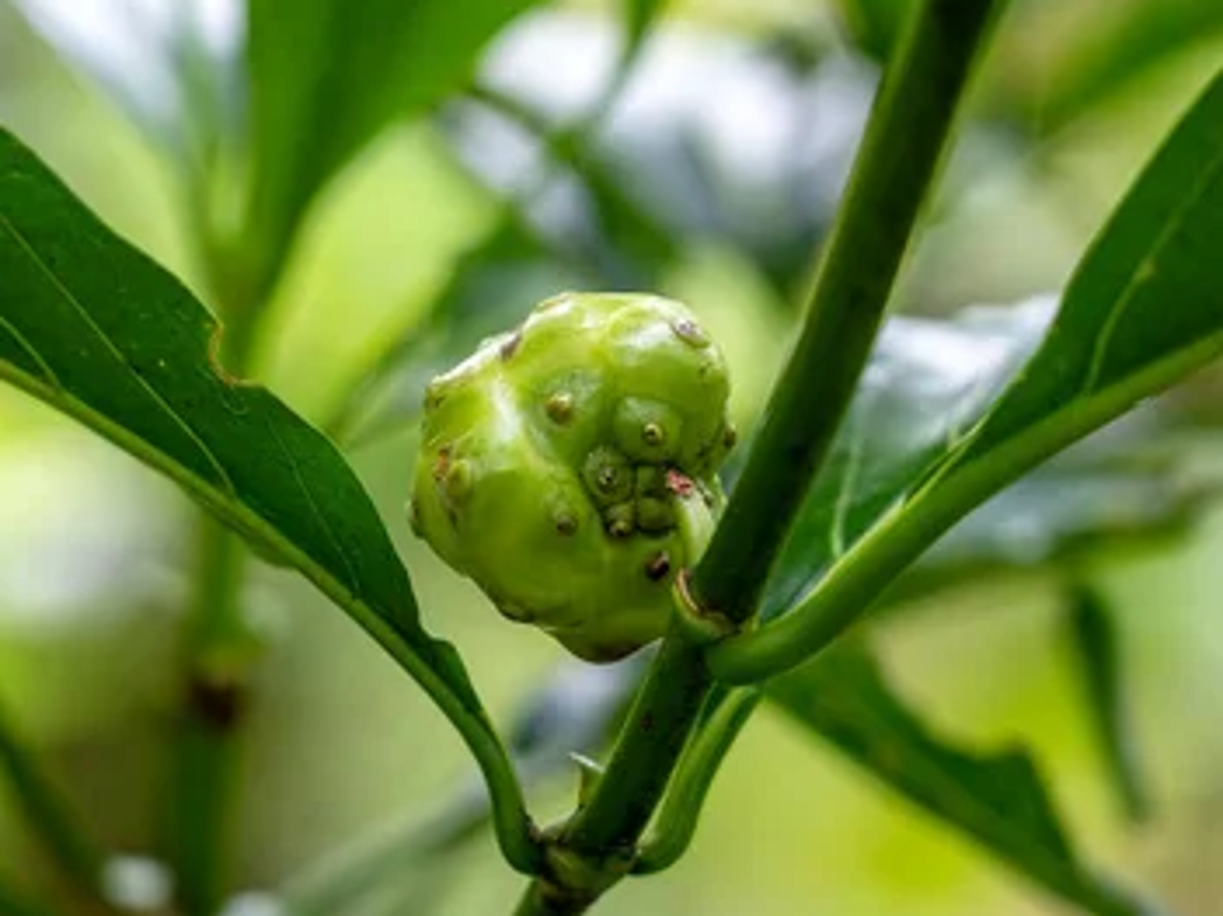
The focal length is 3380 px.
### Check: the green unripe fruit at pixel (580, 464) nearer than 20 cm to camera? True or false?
false

